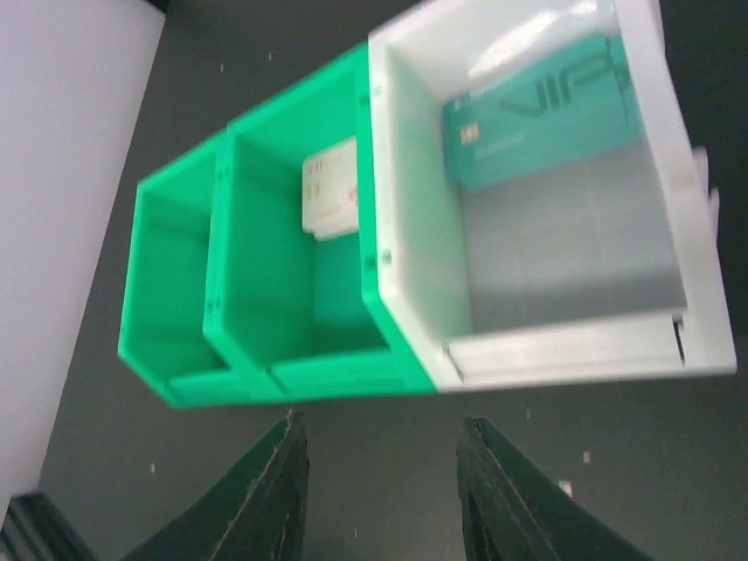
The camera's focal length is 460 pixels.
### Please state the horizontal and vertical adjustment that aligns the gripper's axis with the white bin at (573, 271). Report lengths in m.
right: 0.097 metres, down: 0.024 metres

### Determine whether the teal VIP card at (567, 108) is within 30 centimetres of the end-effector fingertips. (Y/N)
Y

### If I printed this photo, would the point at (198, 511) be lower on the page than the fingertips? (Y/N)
Y

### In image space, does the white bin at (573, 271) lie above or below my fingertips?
above

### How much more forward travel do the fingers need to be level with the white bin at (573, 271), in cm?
13.9 centimetres

